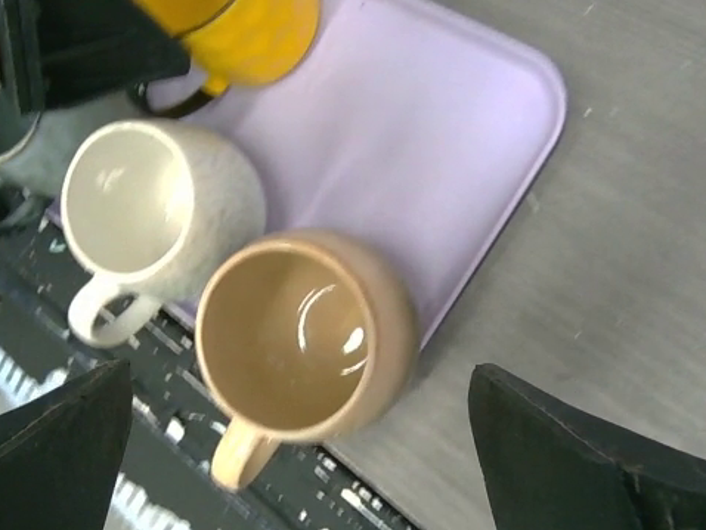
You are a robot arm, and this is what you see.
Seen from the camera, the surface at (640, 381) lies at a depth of 0.29 metres.
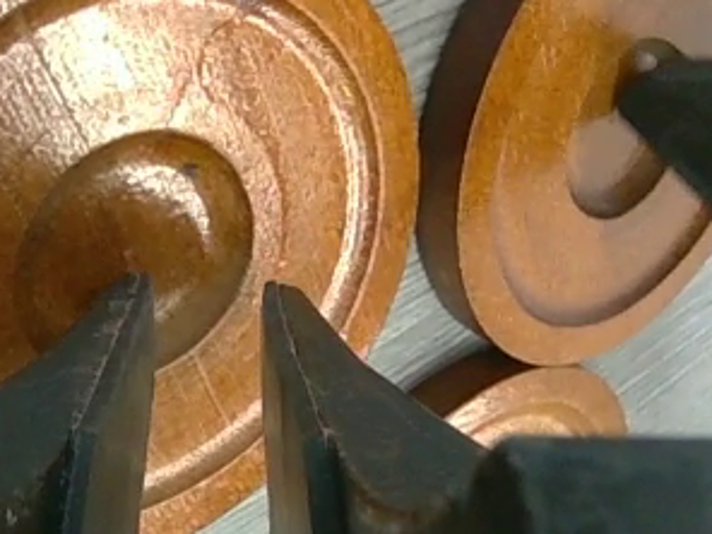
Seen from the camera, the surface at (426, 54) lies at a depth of 0.17 metres.
